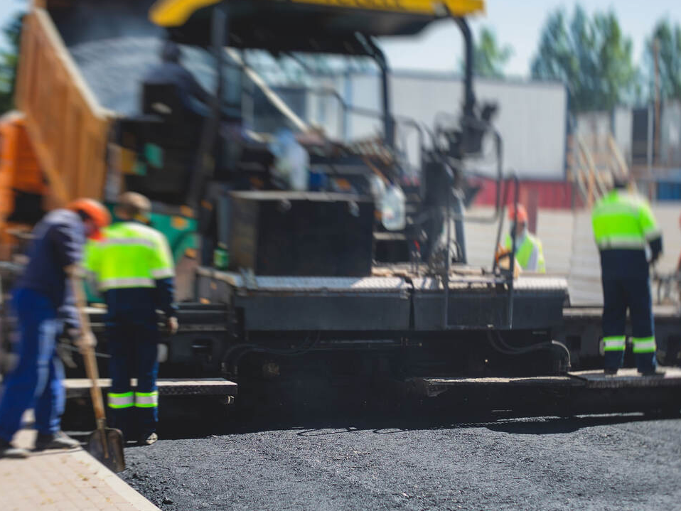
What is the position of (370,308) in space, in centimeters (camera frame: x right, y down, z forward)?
(21, 36, 647)

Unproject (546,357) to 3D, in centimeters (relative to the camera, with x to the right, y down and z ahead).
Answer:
(159, 79, 735)

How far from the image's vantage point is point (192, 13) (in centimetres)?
705

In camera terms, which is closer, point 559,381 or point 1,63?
point 559,381

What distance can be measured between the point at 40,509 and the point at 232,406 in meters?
2.29

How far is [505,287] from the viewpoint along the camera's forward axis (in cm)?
682

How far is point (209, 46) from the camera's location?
742 cm

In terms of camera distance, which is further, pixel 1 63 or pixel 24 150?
pixel 1 63

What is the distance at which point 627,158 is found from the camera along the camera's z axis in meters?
40.0

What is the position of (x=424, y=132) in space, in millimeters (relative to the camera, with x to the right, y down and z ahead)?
(661, -973, 7506)

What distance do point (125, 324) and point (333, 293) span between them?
54.4 inches

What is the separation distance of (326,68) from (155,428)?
10.7 feet

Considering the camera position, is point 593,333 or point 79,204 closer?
point 79,204

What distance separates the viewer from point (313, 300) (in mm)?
6353

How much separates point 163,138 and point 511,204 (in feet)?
9.65

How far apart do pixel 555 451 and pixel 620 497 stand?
2.98 feet

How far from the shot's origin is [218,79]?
22.3 feet

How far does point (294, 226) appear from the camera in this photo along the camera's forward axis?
633 cm

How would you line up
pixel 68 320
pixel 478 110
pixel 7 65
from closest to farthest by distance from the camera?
pixel 68 320
pixel 478 110
pixel 7 65

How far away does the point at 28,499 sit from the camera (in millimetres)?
4829

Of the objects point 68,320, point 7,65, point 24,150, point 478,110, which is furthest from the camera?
point 7,65

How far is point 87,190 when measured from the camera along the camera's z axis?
7.72 metres

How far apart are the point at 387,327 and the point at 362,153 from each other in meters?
1.51
